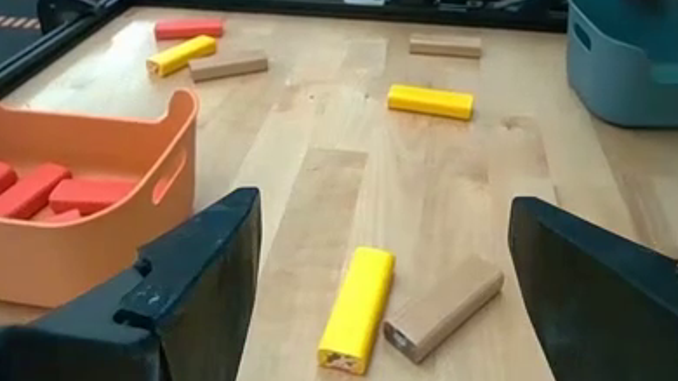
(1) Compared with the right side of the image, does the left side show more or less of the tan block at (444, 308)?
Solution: Less.
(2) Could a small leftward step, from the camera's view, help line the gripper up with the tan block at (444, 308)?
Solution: No.
